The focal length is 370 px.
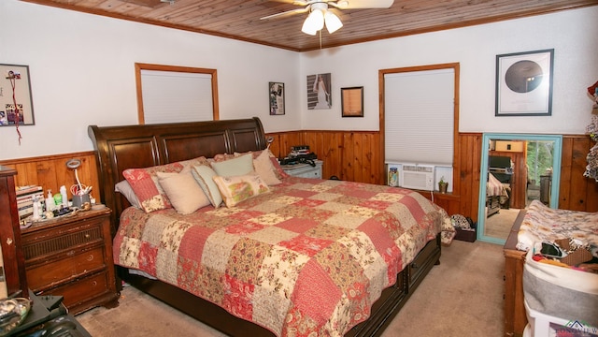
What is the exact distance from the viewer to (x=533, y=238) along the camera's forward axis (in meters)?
2.37

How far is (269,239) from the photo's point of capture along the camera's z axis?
2.37m

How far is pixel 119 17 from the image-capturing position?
3.49 m

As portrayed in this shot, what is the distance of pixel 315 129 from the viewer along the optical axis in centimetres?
580

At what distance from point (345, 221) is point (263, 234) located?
0.61 meters

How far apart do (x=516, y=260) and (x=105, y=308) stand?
3098mm

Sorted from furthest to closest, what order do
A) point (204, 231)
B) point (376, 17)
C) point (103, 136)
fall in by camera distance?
point (376, 17)
point (103, 136)
point (204, 231)

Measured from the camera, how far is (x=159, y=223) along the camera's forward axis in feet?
9.51

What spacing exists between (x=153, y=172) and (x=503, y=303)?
3114 millimetres

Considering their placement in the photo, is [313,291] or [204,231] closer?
[313,291]

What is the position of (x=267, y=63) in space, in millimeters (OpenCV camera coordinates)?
(-435, -1460, 5199)

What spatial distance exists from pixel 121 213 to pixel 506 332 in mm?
3117

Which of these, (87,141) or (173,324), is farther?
(87,141)

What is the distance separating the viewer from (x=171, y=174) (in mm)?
3258

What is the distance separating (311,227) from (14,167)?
2.38m

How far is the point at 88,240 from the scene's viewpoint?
2.94m

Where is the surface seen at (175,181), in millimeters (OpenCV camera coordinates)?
(-1050, 107, 3176)

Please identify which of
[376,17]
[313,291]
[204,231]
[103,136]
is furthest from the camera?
[376,17]

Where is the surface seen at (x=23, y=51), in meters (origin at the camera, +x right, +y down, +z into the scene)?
(-2.17, -0.92, 2.96)

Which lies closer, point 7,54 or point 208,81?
point 7,54

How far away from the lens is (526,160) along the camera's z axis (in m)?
4.12

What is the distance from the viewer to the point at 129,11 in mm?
3395

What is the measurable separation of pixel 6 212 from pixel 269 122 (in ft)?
11.9
